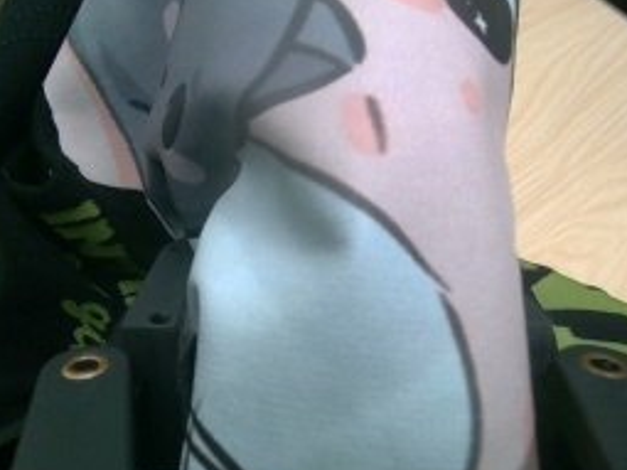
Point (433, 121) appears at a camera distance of 0.060 metres.
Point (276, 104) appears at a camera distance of 0.062 metres.
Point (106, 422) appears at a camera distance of 0.058 metres.
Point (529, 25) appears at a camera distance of 0.525 metres.
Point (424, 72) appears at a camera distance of 0.062 metres.
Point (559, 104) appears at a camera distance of 0.469 metres.
